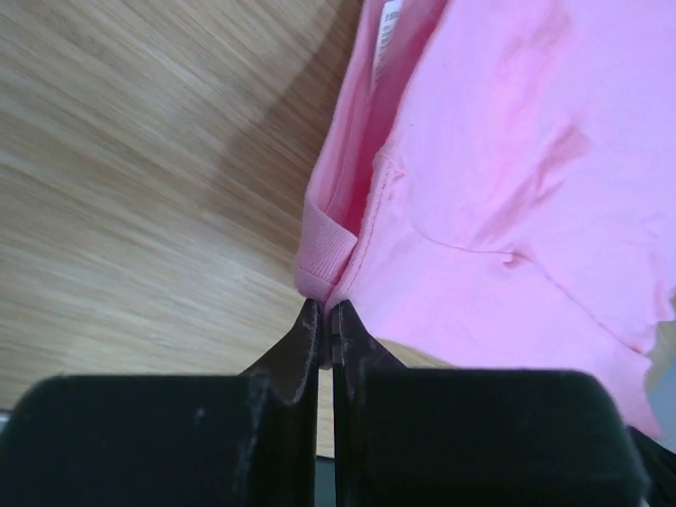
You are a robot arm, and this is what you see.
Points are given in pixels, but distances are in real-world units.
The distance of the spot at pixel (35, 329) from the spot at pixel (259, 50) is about 15.3 centimetres.
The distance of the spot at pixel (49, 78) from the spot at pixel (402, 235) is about 18.4 centimetres.
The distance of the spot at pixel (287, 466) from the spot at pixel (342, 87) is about 18.2 centimetres.
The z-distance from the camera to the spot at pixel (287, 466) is 5.4 centimetres.
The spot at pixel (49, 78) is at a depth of 14.7 centimetres.
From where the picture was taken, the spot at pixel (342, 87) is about 19.9 centimetres away.
